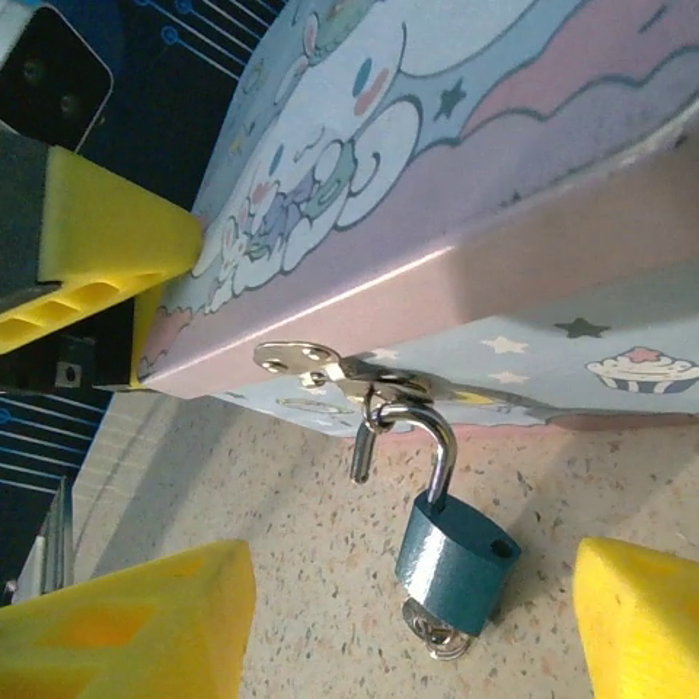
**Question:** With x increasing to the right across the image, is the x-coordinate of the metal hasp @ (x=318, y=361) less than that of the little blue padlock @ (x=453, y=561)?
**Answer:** Yes.

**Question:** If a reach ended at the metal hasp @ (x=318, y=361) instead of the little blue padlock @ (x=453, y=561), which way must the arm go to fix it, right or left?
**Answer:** Right.

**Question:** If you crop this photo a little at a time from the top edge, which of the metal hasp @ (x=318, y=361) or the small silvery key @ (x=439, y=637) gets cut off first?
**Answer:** The metal hasp.

